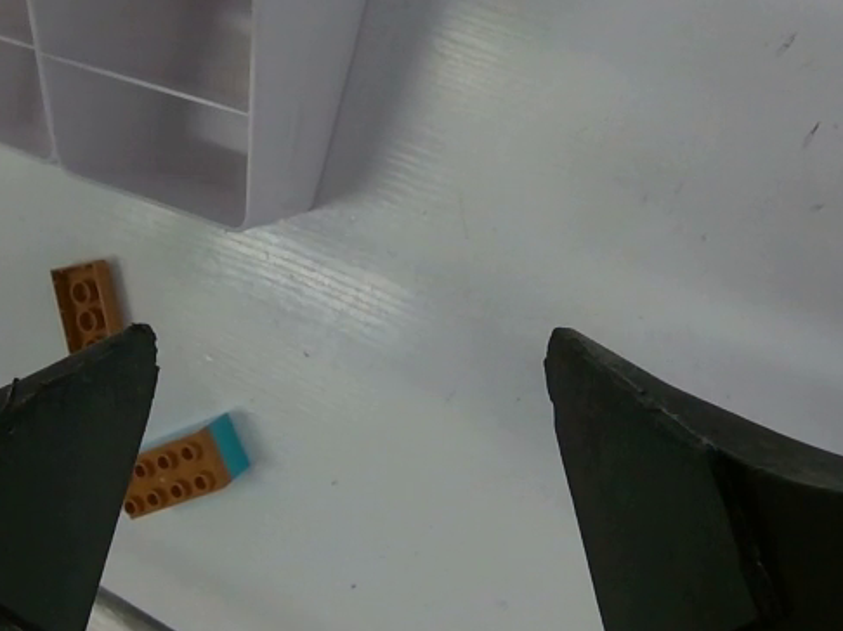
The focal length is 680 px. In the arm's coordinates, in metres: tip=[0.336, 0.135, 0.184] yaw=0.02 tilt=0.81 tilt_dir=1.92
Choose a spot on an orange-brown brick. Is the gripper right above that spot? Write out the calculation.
Orange-brown brick: at (87, 299)
Where the gripper would land: (485, 255)
Error right in the picture ≈ -0.215 m
Error up in the picture ≈ -0.031 m
Picture right, in the arm's axes = (cos(yaw), sin(yaw)) = (cos(0.02), sin(0.02)) = (1.000, 0.020)
Picture up, in the arm's axes = (-sin(yaw), cos(yaw)) = (-0.020, 1.000)
Move = error right × picture right + error up × picture up = -0.215 × (1.000, 0.020) + (-0.031) × (-0.020, 1.000) = (-0.214, -0.035) m
New position = tip + move = (0.336, 0.135) + (-0.214, -0.035) = (0.122, 0.100) m
Distance to move = √((-0.214)² + (-0.035)²) = 0.217 m
Lined up (within 0.02 m)? 0.217 ≥ 0.02, so no
